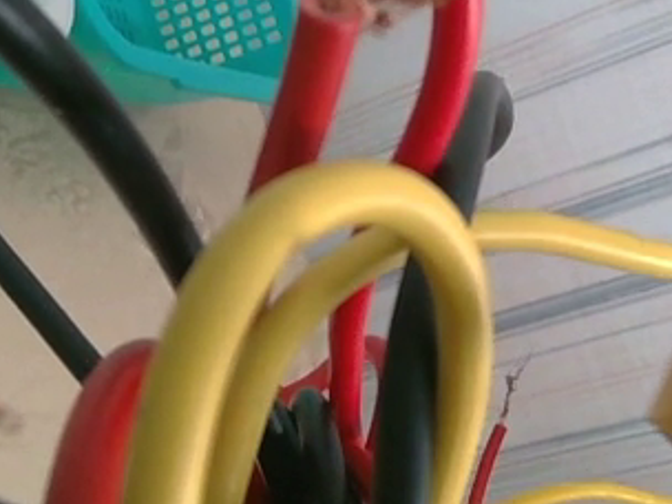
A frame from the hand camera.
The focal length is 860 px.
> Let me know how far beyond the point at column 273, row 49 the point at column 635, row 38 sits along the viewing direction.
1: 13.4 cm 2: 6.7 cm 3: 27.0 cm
1
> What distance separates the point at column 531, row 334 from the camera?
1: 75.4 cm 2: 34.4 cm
1
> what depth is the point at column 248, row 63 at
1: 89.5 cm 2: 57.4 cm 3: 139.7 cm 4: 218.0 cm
2
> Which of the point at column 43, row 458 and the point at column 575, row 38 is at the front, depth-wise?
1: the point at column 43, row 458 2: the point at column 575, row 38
1
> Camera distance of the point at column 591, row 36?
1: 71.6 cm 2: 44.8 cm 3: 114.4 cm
1
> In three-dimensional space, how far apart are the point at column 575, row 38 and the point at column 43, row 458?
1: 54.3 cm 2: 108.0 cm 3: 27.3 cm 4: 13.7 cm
1
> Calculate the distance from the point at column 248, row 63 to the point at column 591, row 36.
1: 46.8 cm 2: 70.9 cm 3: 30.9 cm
3
